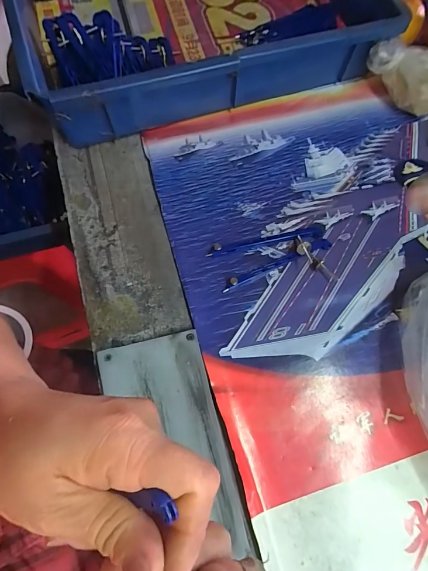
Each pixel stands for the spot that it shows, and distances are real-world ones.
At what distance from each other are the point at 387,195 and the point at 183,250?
0.24m

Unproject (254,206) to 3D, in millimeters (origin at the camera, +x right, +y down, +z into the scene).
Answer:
(46, -89, 384)

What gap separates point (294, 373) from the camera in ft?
1.04

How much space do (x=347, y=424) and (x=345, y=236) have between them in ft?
0.65

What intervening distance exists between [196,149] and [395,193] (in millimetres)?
239

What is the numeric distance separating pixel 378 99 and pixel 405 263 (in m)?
0.23

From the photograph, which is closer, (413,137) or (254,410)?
(254,410)

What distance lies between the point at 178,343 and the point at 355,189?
0.883 ft

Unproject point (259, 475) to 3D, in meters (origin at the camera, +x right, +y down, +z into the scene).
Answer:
(0.039, 0.165, 0.286)

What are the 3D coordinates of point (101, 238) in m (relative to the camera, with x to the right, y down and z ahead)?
(-0.121, -0.050, 0.370)

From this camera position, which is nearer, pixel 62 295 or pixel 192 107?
pixel 192 107

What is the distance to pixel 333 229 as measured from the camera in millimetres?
374

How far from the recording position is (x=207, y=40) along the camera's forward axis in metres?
0.47

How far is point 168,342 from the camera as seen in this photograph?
1.048 ft

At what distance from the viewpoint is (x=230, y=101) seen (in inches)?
16.21

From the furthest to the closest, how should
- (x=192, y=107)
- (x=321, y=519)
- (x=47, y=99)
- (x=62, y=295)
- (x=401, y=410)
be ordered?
1. (x=62, y=295)
2. (x=192, y=107)
3. (x=47, y=99)
4. (x=401, y=410)
5. (x=321, y=519)

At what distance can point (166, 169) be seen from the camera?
15.73 inches

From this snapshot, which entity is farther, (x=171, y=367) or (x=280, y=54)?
(x=280, y=54)

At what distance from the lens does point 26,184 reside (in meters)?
0.54

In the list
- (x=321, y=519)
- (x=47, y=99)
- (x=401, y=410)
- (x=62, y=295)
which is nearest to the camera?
(x=321, y=519)

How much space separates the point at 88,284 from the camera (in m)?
0.35

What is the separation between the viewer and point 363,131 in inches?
16.52

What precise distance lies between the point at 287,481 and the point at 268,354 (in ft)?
0.36
